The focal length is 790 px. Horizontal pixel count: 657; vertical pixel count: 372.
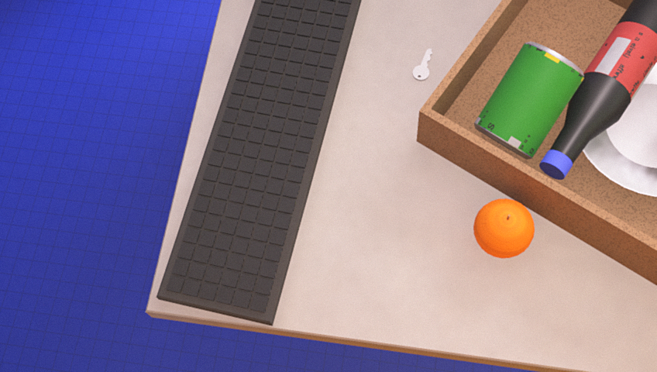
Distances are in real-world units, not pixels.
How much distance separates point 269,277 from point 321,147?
168mm

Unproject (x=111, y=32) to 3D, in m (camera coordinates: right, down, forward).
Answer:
(-0.476, -0.338, 1.733)

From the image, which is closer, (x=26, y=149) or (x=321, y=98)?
(x=321, y=98)

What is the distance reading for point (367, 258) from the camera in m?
0.867

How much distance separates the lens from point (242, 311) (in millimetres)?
839

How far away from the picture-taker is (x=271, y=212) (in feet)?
2.876

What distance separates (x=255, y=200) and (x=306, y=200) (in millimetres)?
58

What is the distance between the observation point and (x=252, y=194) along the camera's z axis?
2.909 ft

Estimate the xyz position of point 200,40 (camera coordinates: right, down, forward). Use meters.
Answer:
(-0.278, -0.315, 1.710)

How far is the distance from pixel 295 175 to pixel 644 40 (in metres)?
0.410

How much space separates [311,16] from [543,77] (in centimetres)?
30.3

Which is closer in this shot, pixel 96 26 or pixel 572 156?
pixel 572 156

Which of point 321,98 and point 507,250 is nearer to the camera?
point 507,250

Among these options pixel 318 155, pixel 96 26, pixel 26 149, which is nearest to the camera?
pixel 318 155

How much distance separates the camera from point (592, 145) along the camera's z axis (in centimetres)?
88.3

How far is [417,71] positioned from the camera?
94.9 cm

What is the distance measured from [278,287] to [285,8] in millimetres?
355

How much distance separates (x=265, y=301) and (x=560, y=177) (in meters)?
0.342

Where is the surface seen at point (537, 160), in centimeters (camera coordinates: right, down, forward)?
(23.7, -2.9, 89.5)

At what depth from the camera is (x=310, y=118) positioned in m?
0.919

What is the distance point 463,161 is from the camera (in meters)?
0.882

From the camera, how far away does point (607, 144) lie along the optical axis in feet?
2.918

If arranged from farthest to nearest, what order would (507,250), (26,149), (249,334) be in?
(26,149), (249,334), (507,250)
